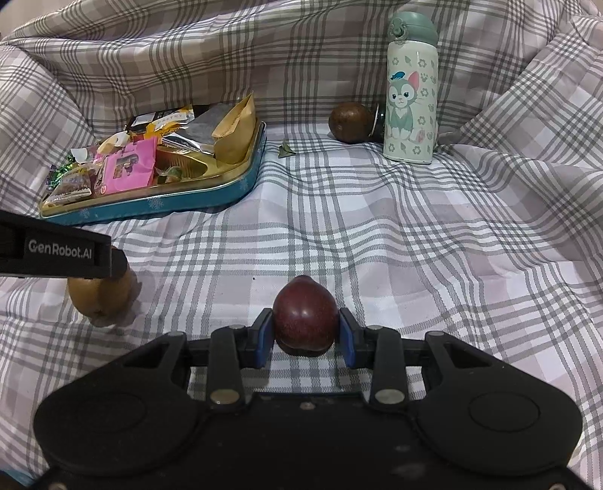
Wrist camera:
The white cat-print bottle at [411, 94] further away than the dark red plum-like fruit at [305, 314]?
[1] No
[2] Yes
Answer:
2
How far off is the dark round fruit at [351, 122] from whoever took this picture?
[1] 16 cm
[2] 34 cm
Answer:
2
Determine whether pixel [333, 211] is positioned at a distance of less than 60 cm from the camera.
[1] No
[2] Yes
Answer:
2
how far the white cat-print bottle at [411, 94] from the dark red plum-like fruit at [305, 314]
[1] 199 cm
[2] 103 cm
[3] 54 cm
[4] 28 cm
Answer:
4
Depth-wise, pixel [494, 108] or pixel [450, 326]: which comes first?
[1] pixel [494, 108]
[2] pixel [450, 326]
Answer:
2
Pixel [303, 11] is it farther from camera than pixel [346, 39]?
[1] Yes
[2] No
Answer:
2
